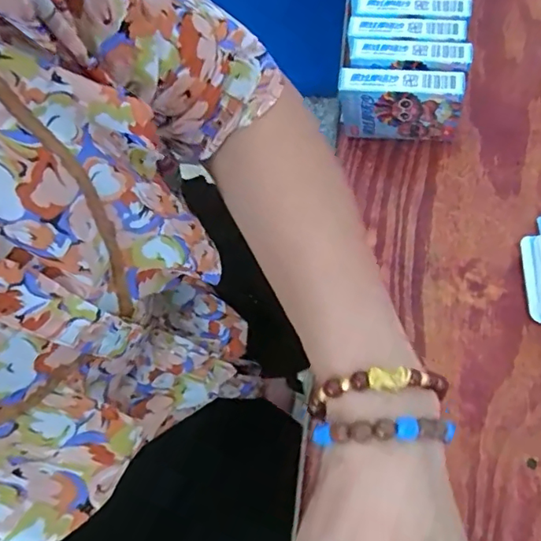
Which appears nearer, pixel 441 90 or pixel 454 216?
pixel 441 90

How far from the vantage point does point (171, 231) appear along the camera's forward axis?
11.02 inches

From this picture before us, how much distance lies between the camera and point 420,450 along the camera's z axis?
202mm

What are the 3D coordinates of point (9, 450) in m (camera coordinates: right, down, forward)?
(-0.106, 0.072, 0.246)

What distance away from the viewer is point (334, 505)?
20.0 centimetres

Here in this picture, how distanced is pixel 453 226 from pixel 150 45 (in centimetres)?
25.2

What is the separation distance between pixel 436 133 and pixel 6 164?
30.4 cm

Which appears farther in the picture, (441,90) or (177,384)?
(177,384)

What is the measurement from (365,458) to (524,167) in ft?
0.95

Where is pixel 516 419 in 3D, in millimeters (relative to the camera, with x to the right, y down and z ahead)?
(160, 95, 322)

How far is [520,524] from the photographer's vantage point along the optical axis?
0.31 m

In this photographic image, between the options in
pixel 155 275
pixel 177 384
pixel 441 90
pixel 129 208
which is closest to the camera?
pixel 129 208

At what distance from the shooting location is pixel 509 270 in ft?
1.17

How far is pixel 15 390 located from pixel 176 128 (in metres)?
0.14

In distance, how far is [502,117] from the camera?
0.40 m

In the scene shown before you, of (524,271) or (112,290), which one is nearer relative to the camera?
(112,290)

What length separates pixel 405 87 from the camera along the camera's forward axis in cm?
34.9

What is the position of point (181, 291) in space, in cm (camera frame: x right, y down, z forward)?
(-6.2, 1.3, 39.6)

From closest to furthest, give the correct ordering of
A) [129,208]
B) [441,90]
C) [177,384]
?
[129,208] < [441,90] < [177,384]

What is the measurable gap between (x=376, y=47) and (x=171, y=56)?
0.615 feet

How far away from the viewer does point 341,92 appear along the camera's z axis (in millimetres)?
370

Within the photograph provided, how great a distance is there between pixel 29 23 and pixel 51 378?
0.527 feet

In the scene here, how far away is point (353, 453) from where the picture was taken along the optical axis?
20.0 cm
